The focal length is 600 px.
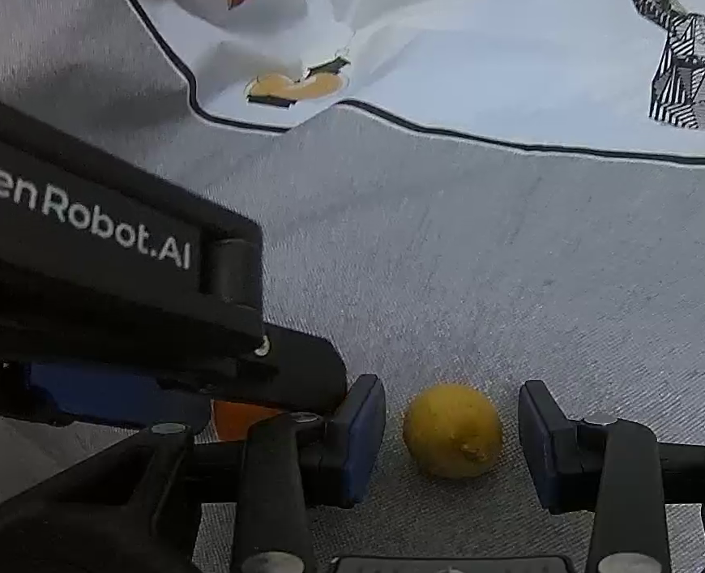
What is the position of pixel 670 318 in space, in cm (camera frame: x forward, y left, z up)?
(18.0, -10.4, -1.2)

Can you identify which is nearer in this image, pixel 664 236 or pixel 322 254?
pixel 664 236

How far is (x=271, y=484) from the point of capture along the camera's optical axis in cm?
7.9

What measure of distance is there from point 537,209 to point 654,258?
5.1 centimetres

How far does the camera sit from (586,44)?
304mm

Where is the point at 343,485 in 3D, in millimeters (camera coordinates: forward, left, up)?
(96, 2, -33)

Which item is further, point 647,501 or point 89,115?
point 89,115

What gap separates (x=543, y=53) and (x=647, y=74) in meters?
0.060

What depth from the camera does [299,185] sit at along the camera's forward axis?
26.4cm

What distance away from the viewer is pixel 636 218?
21.3 cm

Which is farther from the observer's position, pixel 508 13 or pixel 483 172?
pixel 508 13

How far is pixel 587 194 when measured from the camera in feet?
0.746

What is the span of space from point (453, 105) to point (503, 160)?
0.163 feet

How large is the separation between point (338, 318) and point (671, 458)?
142 millimetres

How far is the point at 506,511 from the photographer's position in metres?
0.155

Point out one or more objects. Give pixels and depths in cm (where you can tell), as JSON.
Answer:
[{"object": "small yellow lemon", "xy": [454, 431], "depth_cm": 15.5}, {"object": "orange", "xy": [238, 420]}, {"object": "grey cloth", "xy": [702, 290], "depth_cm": 18.3}]

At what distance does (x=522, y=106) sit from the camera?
0.914 ft

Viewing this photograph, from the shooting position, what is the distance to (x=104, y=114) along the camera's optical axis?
279mm
